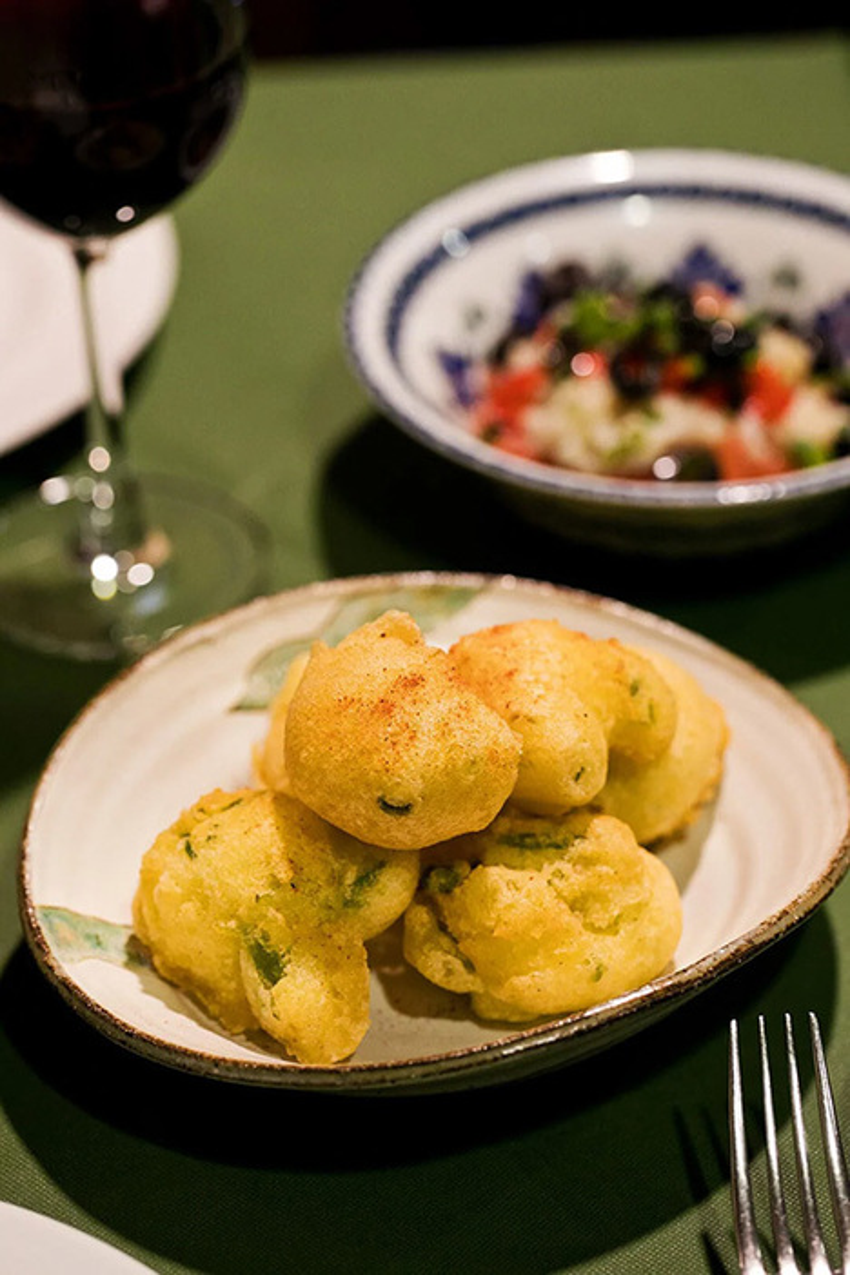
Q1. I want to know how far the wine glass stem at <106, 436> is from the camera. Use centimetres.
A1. The depth is 62.6 centimetres.

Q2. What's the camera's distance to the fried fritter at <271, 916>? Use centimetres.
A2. 46.3 centimetres.

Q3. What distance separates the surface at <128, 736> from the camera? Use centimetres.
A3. 52.9 centimetres.

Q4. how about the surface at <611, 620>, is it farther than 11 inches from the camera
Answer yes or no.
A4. yes

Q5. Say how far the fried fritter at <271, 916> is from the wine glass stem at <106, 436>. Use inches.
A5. I'd say 8.1 inches.

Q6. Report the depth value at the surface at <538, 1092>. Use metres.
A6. Approximately 0.481 metres.

